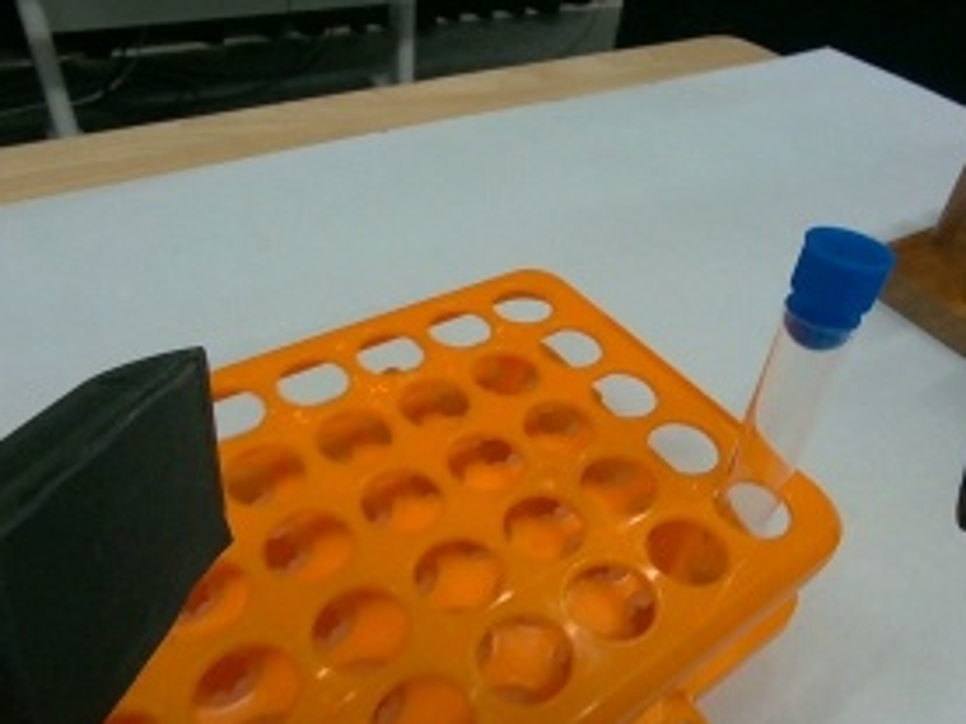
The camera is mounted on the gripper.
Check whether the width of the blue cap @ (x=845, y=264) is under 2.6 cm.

Yes

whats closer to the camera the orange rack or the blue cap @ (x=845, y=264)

blue cap

